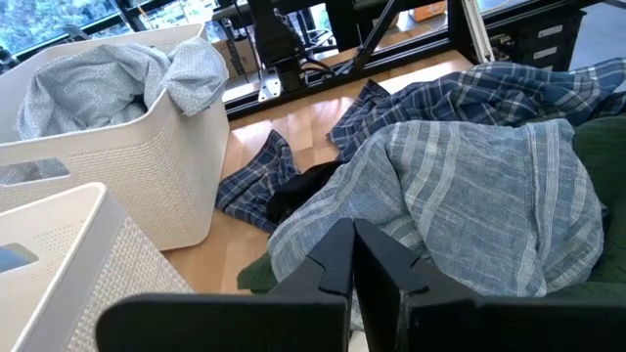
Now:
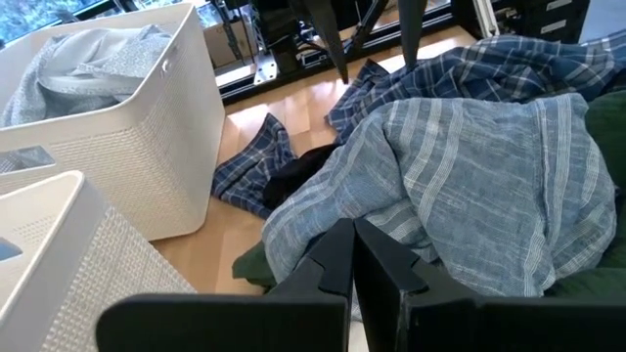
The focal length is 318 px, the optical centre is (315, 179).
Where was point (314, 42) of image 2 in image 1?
[317, 61]
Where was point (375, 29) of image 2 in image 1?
[376, 51]
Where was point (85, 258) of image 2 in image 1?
[105, 265]
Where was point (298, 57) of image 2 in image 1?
[302, 76]
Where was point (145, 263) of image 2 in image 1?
[157, 272]
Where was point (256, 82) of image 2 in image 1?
[260, 99]
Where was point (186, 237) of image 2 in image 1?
[191, 248]
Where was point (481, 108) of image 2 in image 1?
[476, 130]
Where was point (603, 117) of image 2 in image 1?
[590, 142]
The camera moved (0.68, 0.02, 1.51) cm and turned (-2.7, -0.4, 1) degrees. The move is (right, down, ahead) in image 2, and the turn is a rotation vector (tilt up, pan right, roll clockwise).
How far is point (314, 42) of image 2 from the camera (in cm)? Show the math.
Match in image 1: (317, 61)
Lens distortion: small
With the camera's turn undone = (317, 61) rotated by (2.7, 0.4, -1) degrees = (317, 44)
Parallax in x = 317 - 314 = 3 px, too small to triangulate
Depth: about 67.8 cm
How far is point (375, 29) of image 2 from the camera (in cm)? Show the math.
Match in image 1: (376, 51)
Lens distortion: small
With the camera's turn undone = (376, 51) rotated by (2.7, 0.4, -1) degrees = (377, 32)
Parallax in y = 32 - 29 = 3 px, too small to triangulate
Depth: about 68.1 cm
